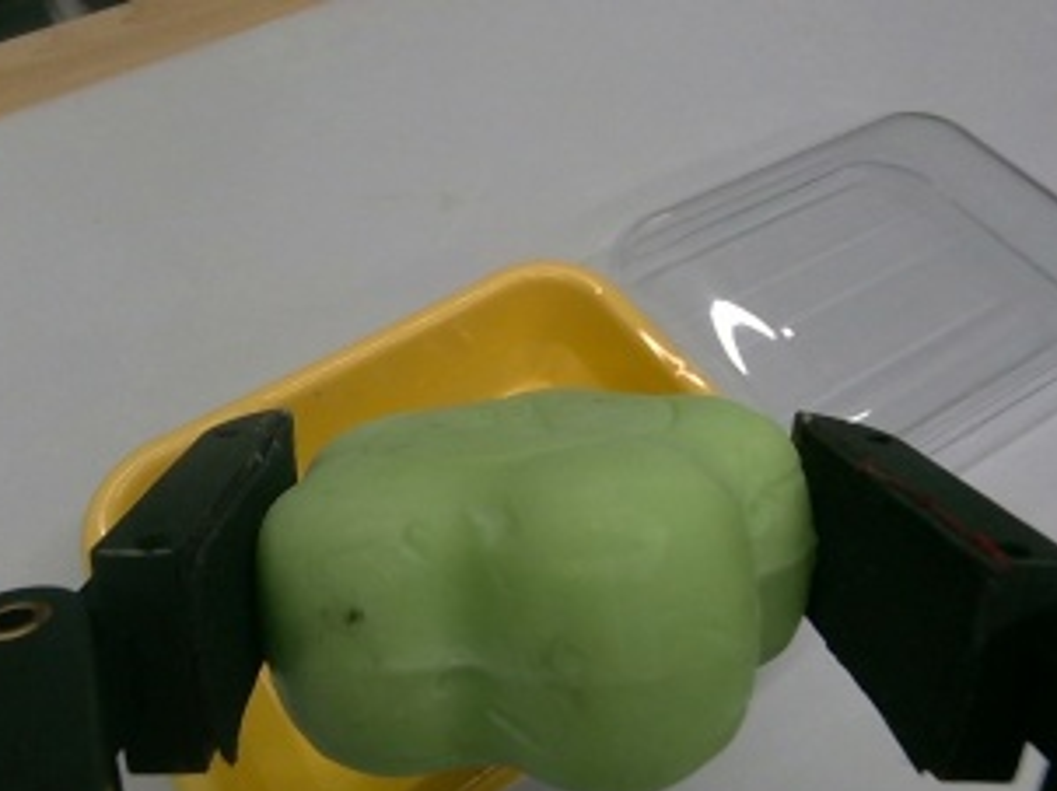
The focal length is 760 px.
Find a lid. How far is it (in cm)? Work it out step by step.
Position in the image: (880, 285)
Edges: (771, 169), (1009, 407)
Size in the image = √((1009 − 771)² + (407 − 169)²) = 337 px
Real size ≈ 10.5 cm
Depth = focal length × real size / size in the image = 760 × 10.5 / 337 = 23.7 cm
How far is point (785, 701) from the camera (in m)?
0.166
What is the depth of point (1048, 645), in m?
0.066
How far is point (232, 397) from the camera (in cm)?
20.5
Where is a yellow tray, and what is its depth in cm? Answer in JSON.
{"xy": [540, 327], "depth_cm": 18.9}
